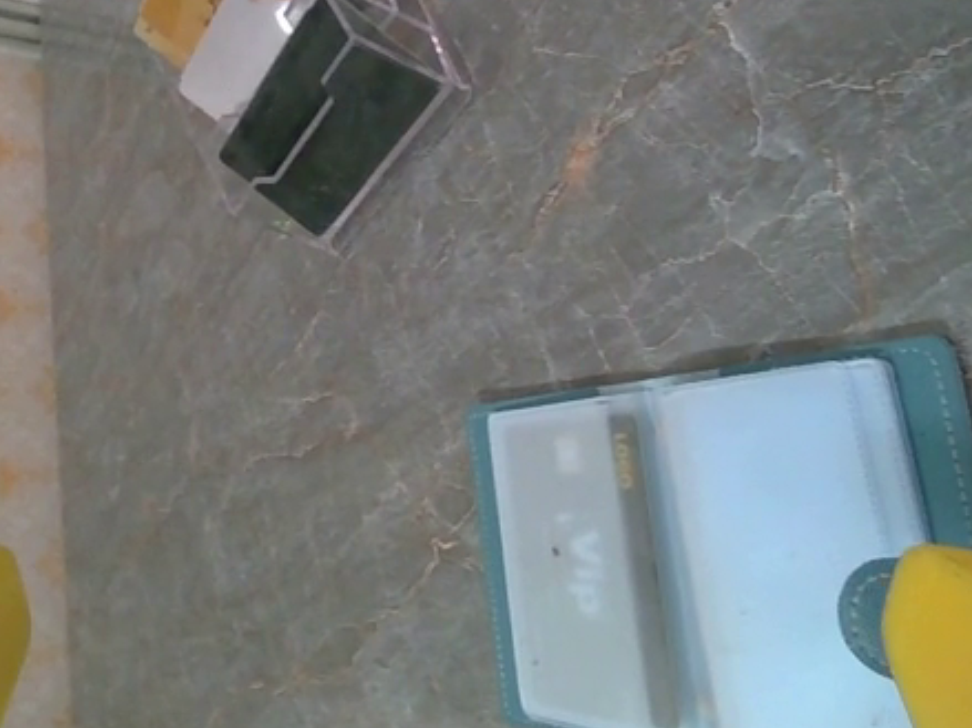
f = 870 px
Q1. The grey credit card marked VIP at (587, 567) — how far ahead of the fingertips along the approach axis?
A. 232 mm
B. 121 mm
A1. B

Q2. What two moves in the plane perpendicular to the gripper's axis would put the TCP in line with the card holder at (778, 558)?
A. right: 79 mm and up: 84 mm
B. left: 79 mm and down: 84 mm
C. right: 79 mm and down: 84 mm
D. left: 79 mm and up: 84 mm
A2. C

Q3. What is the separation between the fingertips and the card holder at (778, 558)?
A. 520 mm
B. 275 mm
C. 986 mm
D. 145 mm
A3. D

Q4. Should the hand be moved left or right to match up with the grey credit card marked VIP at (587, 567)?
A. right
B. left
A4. A

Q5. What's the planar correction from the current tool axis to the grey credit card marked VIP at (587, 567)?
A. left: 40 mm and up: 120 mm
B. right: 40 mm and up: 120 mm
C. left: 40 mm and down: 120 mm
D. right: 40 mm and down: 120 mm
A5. D

